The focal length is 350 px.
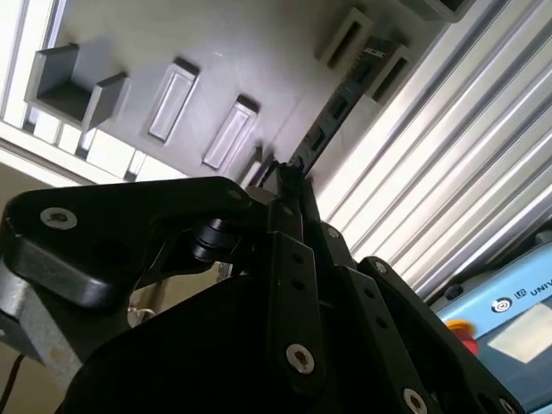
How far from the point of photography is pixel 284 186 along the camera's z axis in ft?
0.477

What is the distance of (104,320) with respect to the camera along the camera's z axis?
6.7cm

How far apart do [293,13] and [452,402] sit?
0.714 feet

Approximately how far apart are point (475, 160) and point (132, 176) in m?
0.274

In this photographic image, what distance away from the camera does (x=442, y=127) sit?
0.860ft

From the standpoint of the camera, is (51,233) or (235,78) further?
(235,78)

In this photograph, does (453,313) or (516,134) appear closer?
(516,134)

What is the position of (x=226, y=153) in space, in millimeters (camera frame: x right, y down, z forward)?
(-36, -39, 257)

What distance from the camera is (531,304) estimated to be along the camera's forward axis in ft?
0.989

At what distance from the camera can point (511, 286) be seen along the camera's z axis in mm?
291

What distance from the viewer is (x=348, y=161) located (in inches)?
10.90

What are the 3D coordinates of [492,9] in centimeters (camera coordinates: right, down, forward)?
(13.9, -12.7, 22.3)

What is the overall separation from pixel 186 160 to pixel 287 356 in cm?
22.3

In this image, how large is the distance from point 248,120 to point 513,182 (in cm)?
22.1

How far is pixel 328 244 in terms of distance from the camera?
0.384 feet

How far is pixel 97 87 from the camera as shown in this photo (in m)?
0.204

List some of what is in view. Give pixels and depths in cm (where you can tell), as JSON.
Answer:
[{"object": "ram", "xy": [341, 97], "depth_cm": 15.3}, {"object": "red button", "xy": [466, 340]}, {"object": "grey fixture plate", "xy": [243, 45], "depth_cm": 22.7}]

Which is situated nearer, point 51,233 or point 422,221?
point 51,233
